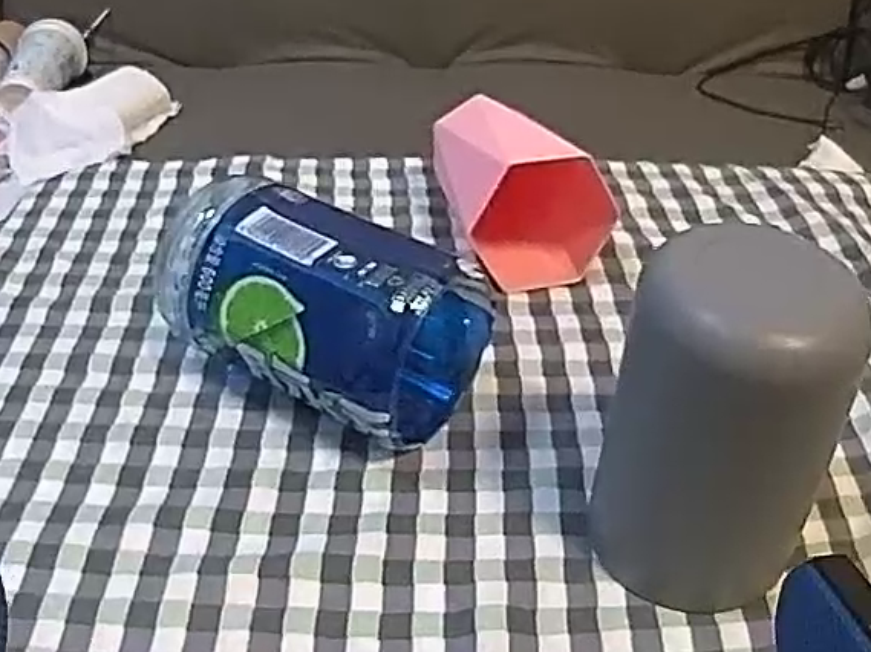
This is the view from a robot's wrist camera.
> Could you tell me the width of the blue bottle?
Approximately 63 mm.
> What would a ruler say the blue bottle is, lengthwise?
Roughly 121 mm at its longest.
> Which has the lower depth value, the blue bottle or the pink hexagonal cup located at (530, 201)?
The blue bottle is in front.
